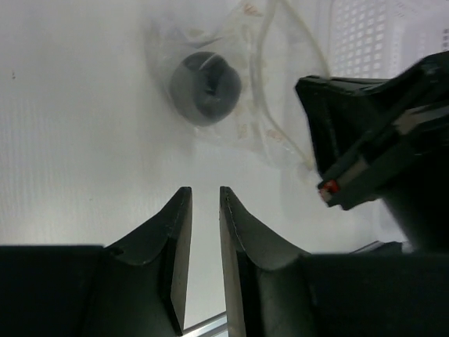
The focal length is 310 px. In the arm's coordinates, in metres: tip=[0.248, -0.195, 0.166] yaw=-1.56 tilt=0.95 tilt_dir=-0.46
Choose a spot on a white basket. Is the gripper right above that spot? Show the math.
White basket: pixel (373, 12)
Going straight down, the gripper lands at: (115, 168)
Offset right in the image ≈ 0.267 m
Offset up in the image ≈ 0.167 m
Image right, in the arm's axes = (cos(yaw), sin(yaw)) = (cos(-1.56), sin(-1.56)) = (0.011, -1.000)
Image up, in the arm's axes = (-sin(yaw), cos(yaw)) = (1.000, 0.011)
Move = offset right × image right + offset up × image up = 0.267 × (0.011, -1.000) + 0.167 × (1.000, 0.011) = (0.170, -0.265) m
Target = tip + move = (0.248, -0.195) + (0.170, -0.265) = (0.418, -0.460) m
Length of the move = √(0.170² + (-0.265)²) = 0.315 m
Lined up (within 0.02 m)? 0.315 ≥ 0.02, so no
